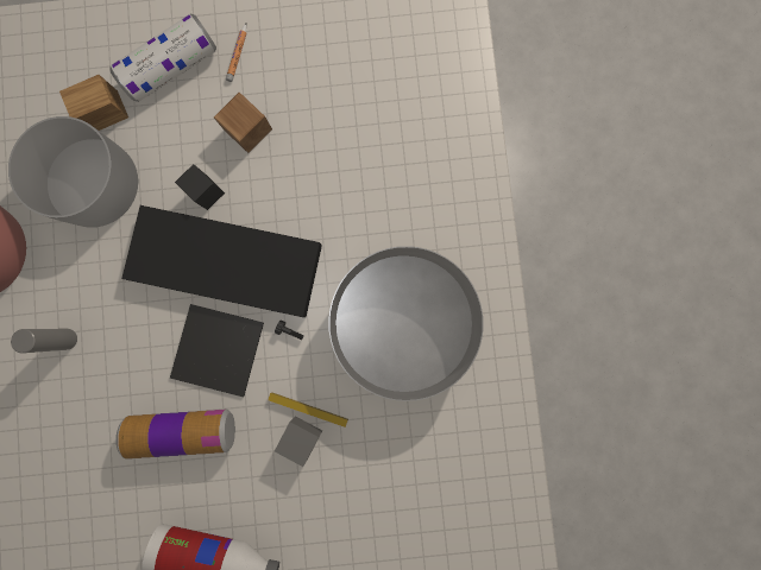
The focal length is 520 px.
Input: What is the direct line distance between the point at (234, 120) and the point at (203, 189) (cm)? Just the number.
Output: 10
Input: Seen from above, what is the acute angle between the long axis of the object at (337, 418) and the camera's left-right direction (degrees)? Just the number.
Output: 19
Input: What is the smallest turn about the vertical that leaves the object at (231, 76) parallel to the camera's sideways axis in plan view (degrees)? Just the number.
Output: 75
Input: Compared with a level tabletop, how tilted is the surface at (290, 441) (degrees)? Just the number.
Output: 0
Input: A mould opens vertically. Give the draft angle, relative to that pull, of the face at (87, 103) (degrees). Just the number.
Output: 90
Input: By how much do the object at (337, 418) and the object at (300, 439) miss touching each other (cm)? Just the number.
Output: 1
